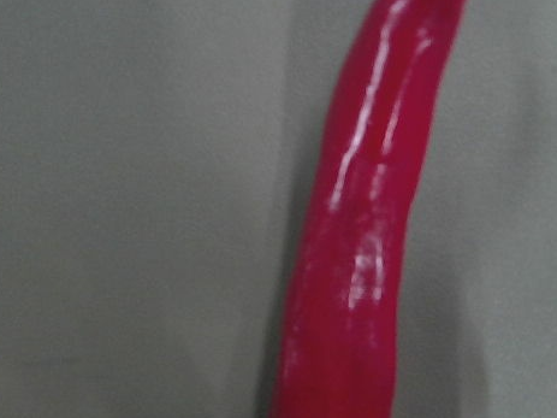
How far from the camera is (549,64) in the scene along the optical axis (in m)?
0.139

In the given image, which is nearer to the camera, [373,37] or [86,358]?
[373,37]

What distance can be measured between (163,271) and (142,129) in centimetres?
3.7

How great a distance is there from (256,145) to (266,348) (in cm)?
5.3

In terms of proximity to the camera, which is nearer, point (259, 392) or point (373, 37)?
point (373, 37)

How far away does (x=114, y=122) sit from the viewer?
147 millimetres

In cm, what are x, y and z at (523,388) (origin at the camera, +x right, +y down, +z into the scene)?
(6.4, 4.7, 14.5)

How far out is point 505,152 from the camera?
0.141 meters

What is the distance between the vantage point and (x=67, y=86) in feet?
0.481

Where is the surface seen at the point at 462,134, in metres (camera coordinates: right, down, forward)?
(0.047, -0.019, 0.141)

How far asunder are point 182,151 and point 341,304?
5.6 cm

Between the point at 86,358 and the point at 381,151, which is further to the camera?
the point at 86,358

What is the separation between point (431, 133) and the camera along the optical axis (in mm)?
142

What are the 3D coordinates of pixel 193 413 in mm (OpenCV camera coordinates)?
(-22, 54, 151)

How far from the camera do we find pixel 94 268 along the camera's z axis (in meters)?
0.150

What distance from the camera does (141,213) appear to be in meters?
0.148

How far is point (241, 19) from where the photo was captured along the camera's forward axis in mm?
143

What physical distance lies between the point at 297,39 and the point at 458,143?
0.050 m

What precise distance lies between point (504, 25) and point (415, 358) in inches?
3.50

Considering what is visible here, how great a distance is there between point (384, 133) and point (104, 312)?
0.086 metres

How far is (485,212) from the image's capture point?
14.2cm
